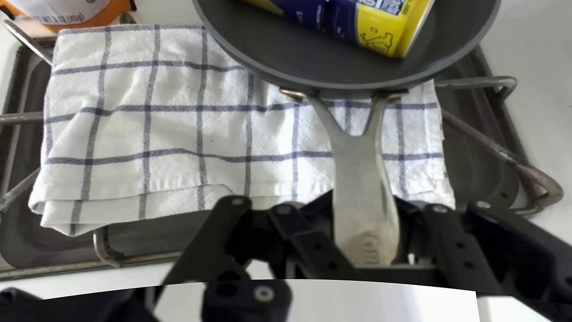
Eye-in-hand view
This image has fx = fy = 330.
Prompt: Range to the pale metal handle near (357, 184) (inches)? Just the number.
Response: 5.4

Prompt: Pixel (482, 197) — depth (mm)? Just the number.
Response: 265

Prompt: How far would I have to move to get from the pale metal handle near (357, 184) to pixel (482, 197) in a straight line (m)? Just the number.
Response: 0.181

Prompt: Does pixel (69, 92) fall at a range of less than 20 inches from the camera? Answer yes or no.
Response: yes

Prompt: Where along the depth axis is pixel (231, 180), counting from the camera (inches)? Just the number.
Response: 9.4

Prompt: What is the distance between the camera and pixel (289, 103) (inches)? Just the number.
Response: 9.9

